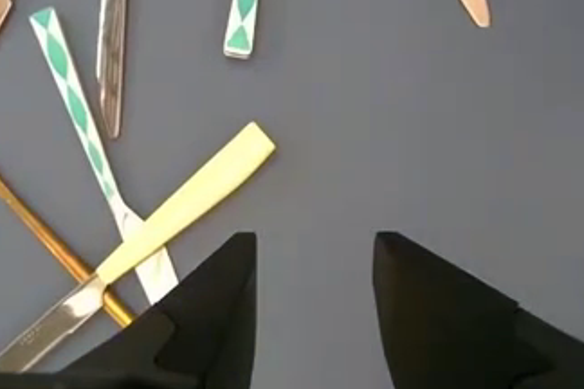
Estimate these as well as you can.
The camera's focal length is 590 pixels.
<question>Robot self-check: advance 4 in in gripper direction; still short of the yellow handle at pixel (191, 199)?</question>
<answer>Yes</answer>
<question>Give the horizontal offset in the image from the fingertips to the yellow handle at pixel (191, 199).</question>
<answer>1.8 in to the left</answer>
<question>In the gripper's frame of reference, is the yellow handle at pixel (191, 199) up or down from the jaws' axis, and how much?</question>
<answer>2.7 in down</answer>
